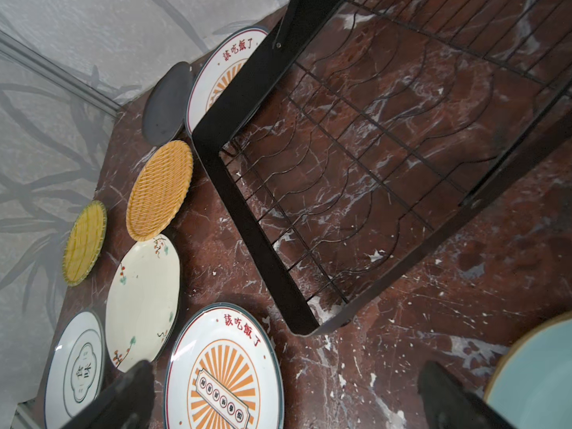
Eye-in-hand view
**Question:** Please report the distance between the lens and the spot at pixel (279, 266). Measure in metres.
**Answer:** ~0.280 m.

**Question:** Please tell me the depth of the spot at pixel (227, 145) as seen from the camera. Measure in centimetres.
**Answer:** ~42.9 cm.

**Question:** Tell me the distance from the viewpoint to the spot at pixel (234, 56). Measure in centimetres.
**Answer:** ~47.3 cm.

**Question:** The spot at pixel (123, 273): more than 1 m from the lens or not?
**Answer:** No.

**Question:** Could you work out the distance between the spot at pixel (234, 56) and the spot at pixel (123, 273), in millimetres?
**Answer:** ~408 mm.

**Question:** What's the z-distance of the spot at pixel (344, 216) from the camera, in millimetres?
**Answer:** ~285 mm.

